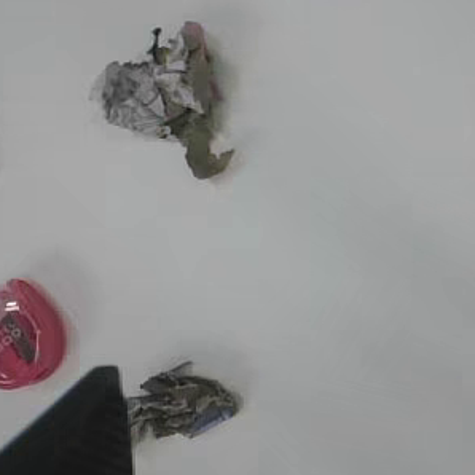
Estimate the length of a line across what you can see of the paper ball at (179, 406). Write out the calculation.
Physical size ≈ 2.8 cm
Endpoints: (162, 371), (194, 435)
Size in the image = √((194 − 162)² + (435 − 371)²) = 72 px
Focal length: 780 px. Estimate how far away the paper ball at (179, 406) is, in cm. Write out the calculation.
Depth = focal length × physical size / size in the image = 780 × 2.8 / 72 = 30.3 cm
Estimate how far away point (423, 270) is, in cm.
31.3
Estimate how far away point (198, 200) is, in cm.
32.6
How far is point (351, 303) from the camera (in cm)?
31.5
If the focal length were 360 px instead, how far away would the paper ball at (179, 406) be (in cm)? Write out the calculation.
Depth = focal length × physical size / size in the image = 360 × 2.8 / 72 = 14.0 cm
